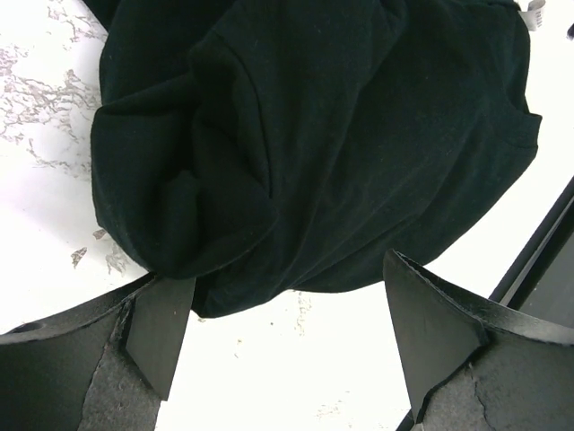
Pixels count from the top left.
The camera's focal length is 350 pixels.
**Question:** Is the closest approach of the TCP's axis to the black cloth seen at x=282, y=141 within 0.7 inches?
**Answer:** No.

